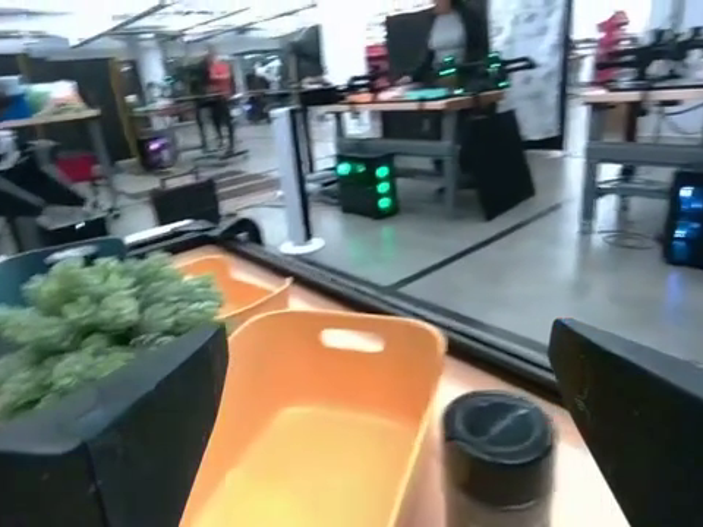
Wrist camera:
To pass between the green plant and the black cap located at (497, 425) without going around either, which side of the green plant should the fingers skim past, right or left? Right.
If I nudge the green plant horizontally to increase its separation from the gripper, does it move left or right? Left.
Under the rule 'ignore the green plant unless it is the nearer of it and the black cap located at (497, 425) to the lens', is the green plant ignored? Yes.
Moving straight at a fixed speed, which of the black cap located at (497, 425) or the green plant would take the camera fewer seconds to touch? The black cap.
